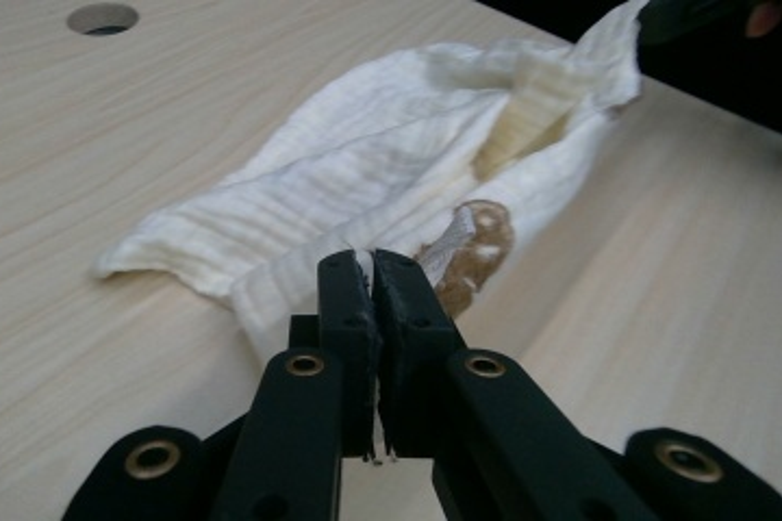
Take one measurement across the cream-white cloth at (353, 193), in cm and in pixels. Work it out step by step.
True span ~ 21.7 cm
Edges: (177, 272), (636, 69)
Span in the image = sqrt((636 - 177)**2 + (272 - 69)**2) = 502 px
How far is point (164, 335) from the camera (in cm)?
19.3
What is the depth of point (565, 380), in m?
0.193
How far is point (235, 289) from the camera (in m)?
0.198
